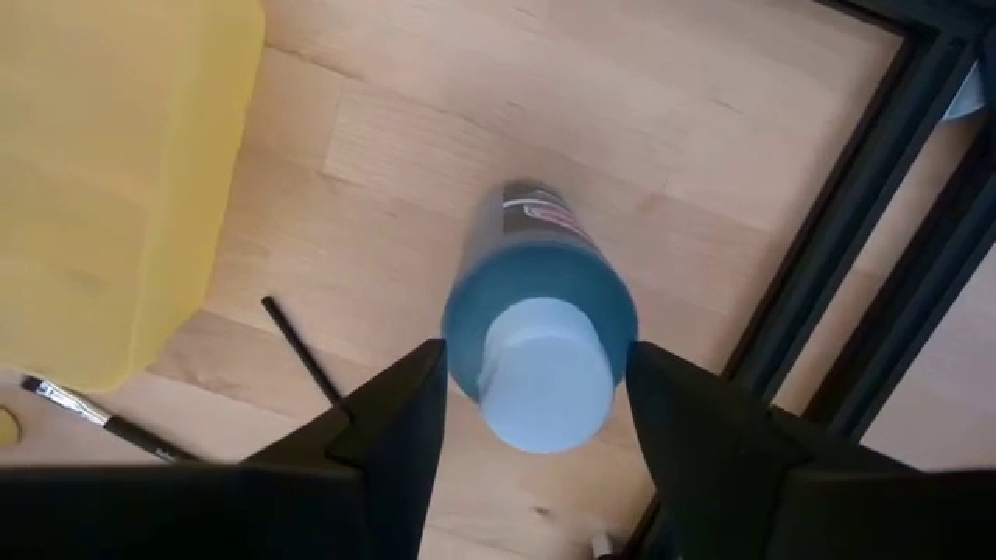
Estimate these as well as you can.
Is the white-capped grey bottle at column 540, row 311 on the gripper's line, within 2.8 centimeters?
Yes.

